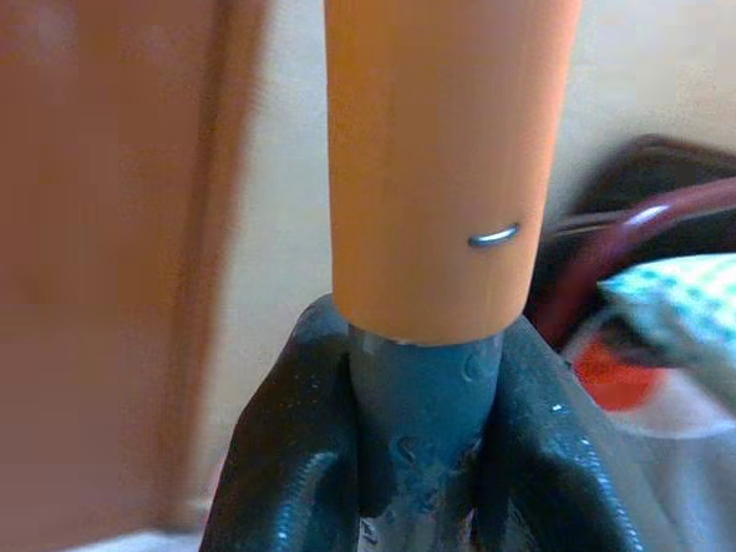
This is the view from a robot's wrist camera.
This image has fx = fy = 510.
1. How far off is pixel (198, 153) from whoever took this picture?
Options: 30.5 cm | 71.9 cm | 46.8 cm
46.8 cm
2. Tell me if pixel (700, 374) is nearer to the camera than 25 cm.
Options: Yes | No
No
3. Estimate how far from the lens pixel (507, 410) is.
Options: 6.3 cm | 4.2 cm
6.3 cm
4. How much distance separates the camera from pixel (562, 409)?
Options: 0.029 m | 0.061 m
0.061 m
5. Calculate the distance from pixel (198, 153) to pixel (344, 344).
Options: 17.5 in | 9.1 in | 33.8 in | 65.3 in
17.5 in
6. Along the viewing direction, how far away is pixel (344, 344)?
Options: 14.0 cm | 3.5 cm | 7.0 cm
7.0 cm
